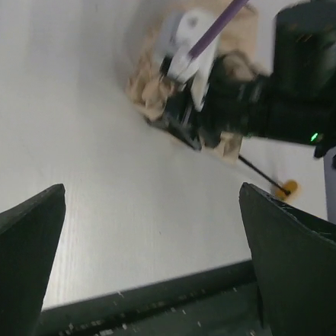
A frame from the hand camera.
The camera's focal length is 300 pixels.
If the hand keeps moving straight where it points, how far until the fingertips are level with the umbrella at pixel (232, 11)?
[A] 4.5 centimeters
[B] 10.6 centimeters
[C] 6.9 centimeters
B
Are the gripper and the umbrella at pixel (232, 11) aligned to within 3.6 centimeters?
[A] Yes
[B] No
B
